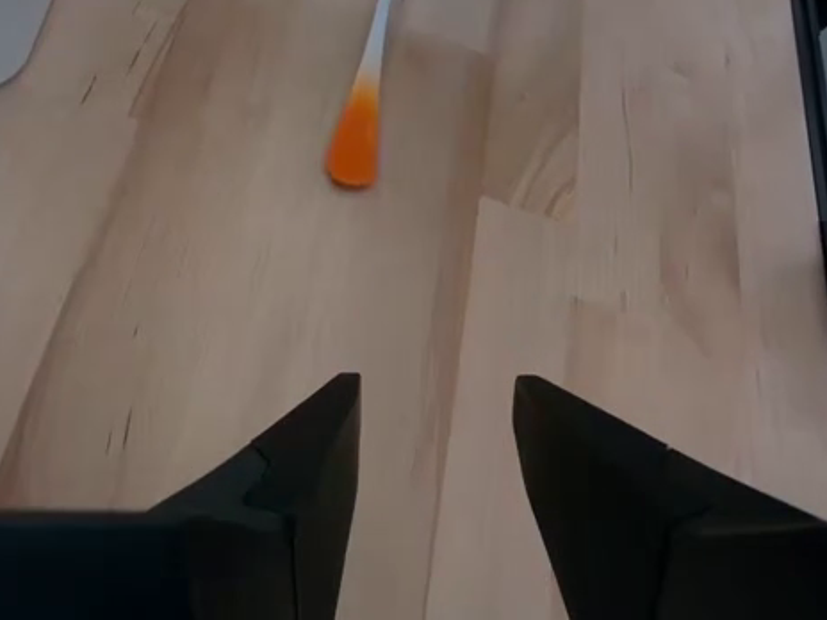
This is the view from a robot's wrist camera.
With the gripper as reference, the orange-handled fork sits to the left.
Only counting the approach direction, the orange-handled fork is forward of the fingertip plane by 14 cm.
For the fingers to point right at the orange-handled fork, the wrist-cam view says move up.
